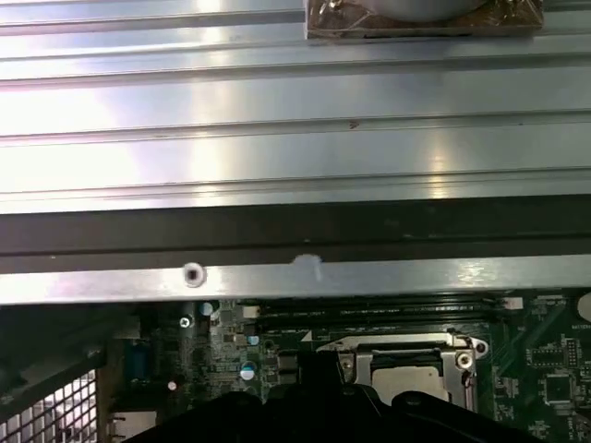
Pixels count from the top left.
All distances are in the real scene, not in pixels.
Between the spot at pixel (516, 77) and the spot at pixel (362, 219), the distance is 0.25m.
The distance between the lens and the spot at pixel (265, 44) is 0.25m.
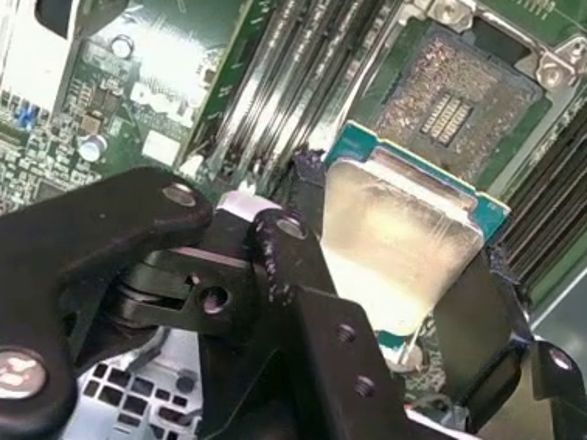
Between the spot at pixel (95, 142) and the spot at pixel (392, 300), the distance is 0.16m.
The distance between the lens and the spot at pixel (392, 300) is 0.16m.
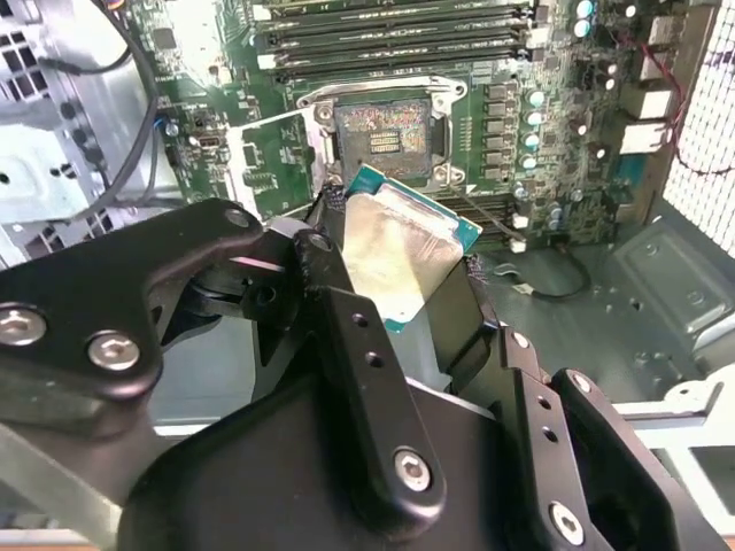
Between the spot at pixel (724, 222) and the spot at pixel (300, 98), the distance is 0.24m.
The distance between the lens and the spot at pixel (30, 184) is 0.22m.
